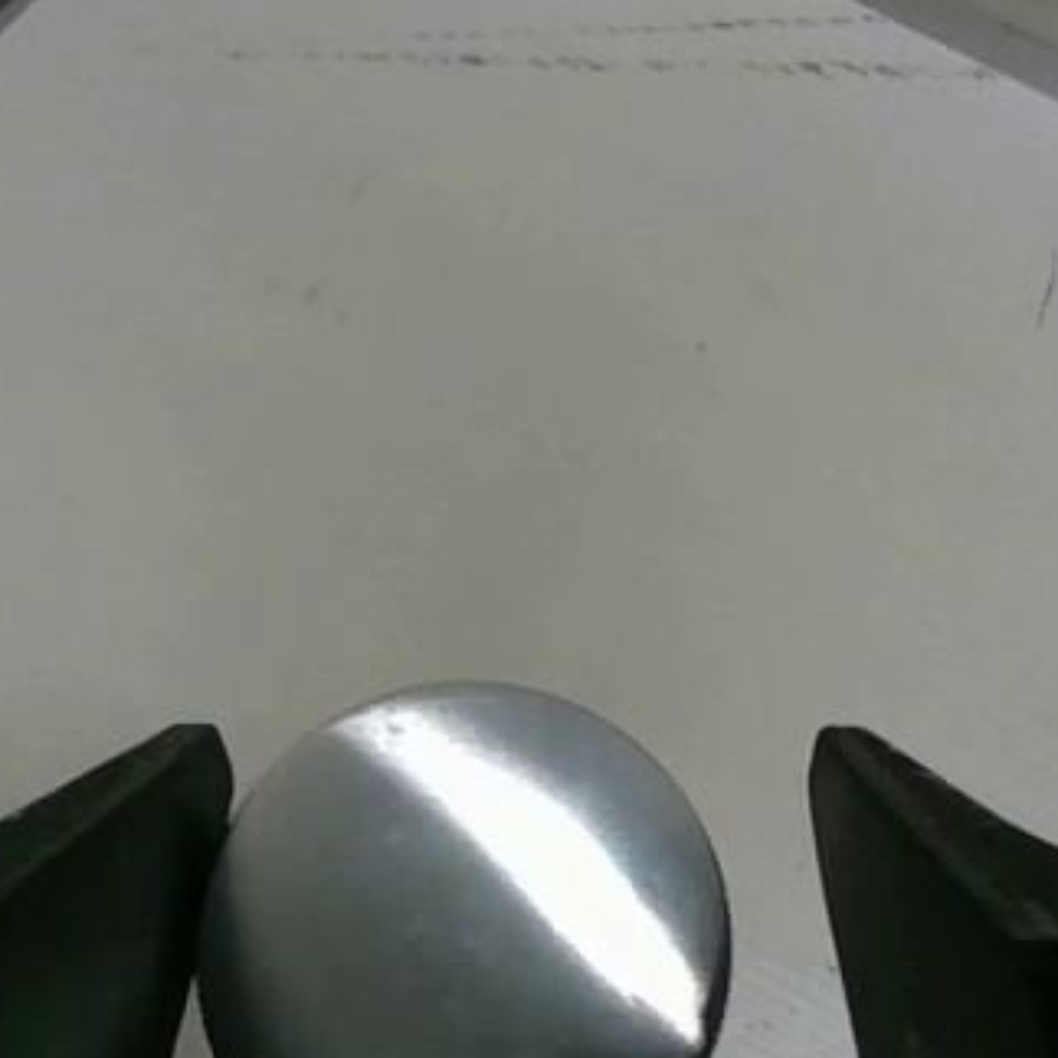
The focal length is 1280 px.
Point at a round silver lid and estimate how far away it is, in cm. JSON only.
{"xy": [466, 954], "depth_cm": 13.7}
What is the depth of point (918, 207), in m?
0.357
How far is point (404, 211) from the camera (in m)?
0.347
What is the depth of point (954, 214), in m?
0.357
